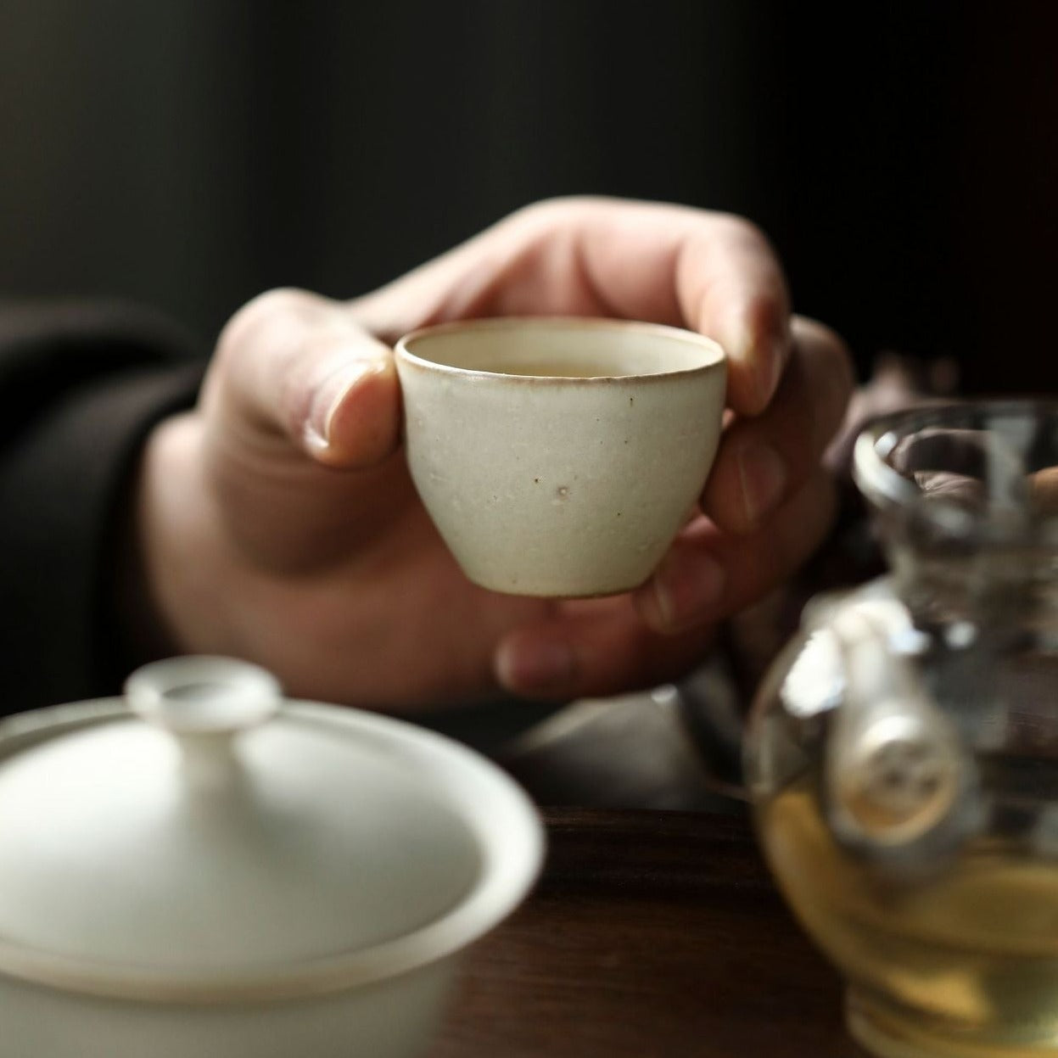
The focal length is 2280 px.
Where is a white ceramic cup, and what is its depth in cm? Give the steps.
Position in the image: (559, 445)
Edge pixels: (406, 445), (718, 441)
Size in pixels = sqrt((718 - 406)^2 + (445 - 441)^2) = 312 px
Real size ≈ 5.6 cm
Distance = focal length * real size / size in pixels = 2280 * 5.6 / 312 = 40.9 cm
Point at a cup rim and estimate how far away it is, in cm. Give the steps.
Position in the image: (562, 325)
Edge pixels: (394, 347), (724, 350)
Size in pixels = sqrt((724 - 394)^2 + (350 - 347)^2) = 330 px
Real size ≈ 6.4 cm
Distance = focal length * real size / size in pixels = 2280 * 6.4 / 330 = 44.2 cm
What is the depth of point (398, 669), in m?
0.632
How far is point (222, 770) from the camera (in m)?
0.366
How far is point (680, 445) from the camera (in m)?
0.412
